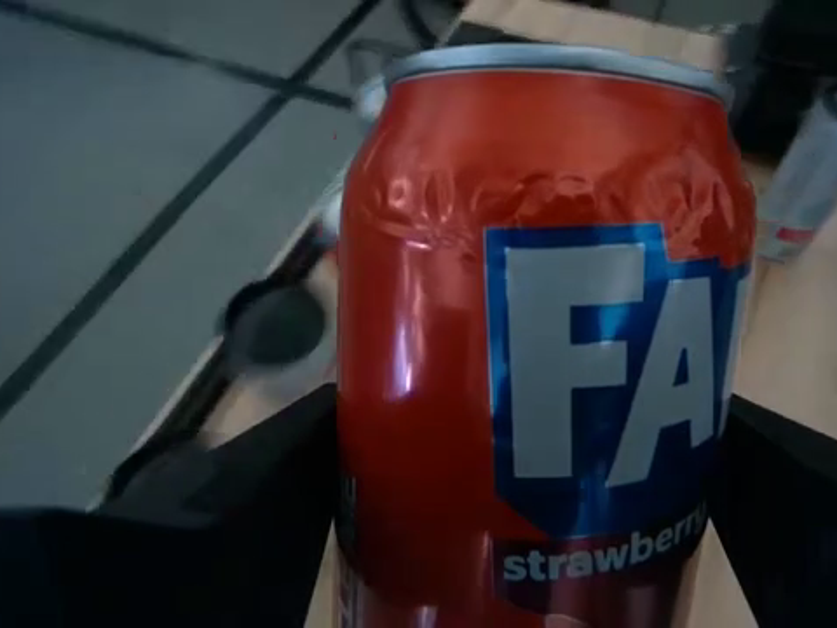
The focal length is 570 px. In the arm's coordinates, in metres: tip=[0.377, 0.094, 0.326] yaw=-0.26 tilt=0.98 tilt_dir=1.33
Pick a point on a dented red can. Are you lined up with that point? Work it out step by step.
Dented red can: at (539, 332)
Spot straight below the gripper: (532, 418)
Gap right in the image ≈ -0.001 m
Gap up in the image ≈ -0.011 m, after correcting for the viewing angle (in raw pixels, the point is above the landing spot)
Image right, in the arm's axes = (cos(yaw), sin(yaw)) = (cos(-0.26), sin(-0.26)) = (0.966, -0.257)
Image up, in the arm's axes = (-sin(yaw), cos(yaw)) = (0.257, 0.966)
Move = gap right × image right + gap up × image up = -0.001 × (0.966, -0.257) + (-0.011) × (0.257, 0.966) = (-0.004, -0.010) m
Goal = tip + move = (0.377, 0.094) + (-0.004, -0.010) = (0.373, 0.084) m
Distance to move = √((-0.004)² + (-0.010)²) = 0.011 m
Lined up (within 0.02 m)? 0.011 < 0.02, so yes
